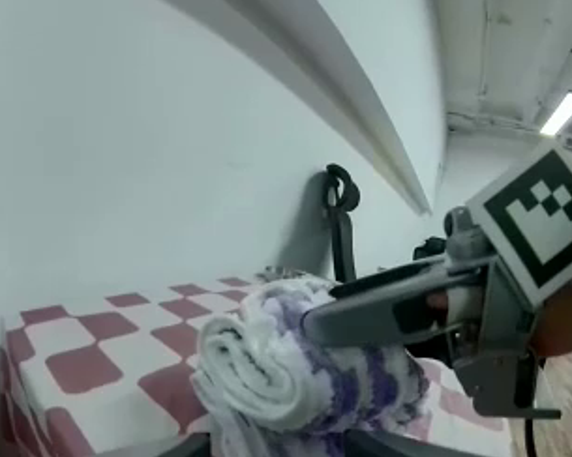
<question>More than 9 cm between the camera and point (396, 383)? True or false?</question>
<answer>True</answer>
<question>does point (529, 364) sit closer to the lens than point (167, 444) does
True or false?</question>
<answer>False</answer>
<question>Does this frame include the towel? True or false?</question>
<answer>True</answer>
